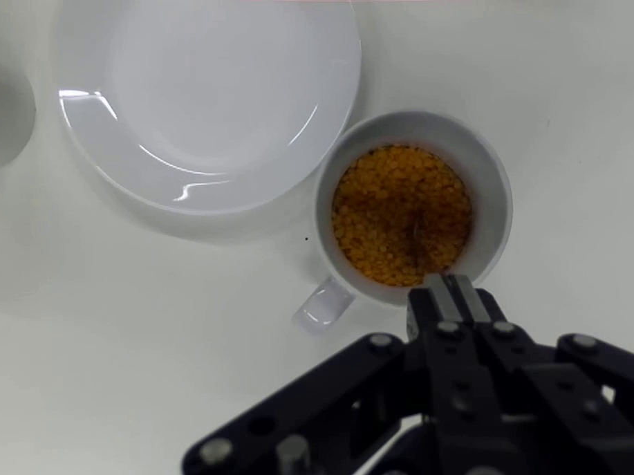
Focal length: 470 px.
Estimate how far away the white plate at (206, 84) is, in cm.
29.2
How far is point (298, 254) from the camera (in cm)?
30.5
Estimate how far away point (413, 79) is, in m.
0.302
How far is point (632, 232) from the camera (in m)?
0.301
